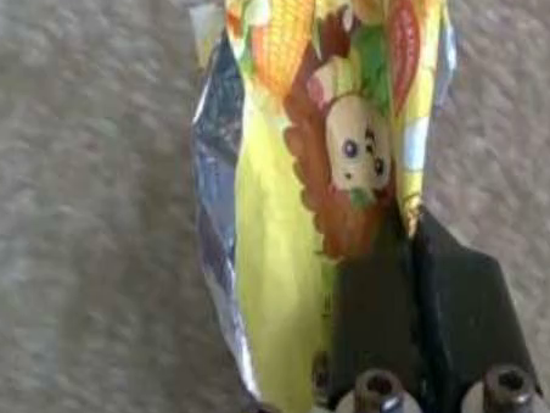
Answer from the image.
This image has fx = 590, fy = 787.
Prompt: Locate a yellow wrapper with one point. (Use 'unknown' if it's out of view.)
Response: (319,135)

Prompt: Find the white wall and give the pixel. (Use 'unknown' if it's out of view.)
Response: unknown

